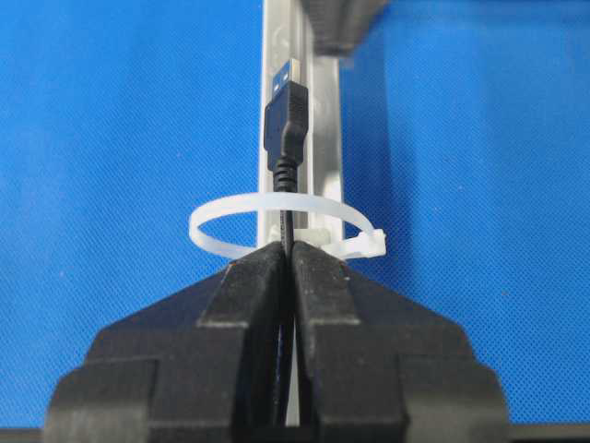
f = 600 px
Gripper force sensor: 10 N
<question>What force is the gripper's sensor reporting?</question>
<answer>10 N</answer>
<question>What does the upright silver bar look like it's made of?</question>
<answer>It looks like it's made of metal, probably aluminium.</answer>
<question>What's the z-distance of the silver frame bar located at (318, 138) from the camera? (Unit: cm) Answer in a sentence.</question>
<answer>In camera coordinates, the silver frame bar located at (318, 138) has a depth of 21.5 cm.</answer>
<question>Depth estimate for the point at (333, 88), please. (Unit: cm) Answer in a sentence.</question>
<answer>From the viewpoint of this photo, the point at (333, 88) is 22.5 cm away.</answer>
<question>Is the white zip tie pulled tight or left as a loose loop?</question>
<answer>It is left as a wide, loose loop.</answer>
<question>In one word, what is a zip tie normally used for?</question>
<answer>Fastening</answer>
